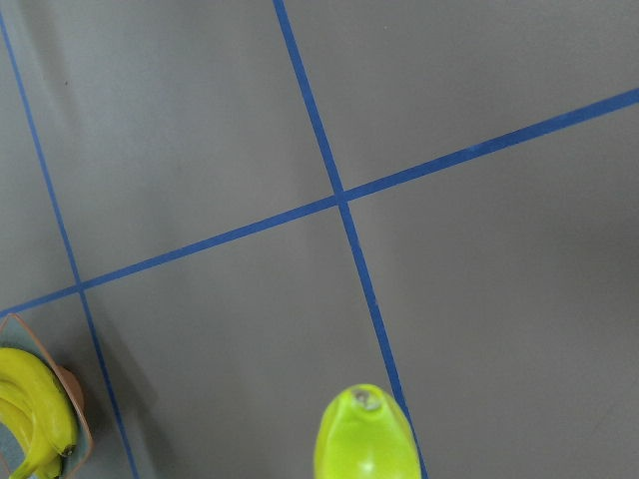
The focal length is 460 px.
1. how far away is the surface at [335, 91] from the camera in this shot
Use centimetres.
Looks like 42.0 cm.
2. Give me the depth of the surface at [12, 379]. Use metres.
Around 0.573 m.
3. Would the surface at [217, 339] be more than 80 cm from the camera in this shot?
No
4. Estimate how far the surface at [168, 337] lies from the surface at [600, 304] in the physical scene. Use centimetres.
Estimated: 45.0 cm.
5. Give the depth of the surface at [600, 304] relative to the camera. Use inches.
Close to 13.7 in.
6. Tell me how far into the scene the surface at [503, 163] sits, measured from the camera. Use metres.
0.366 m.
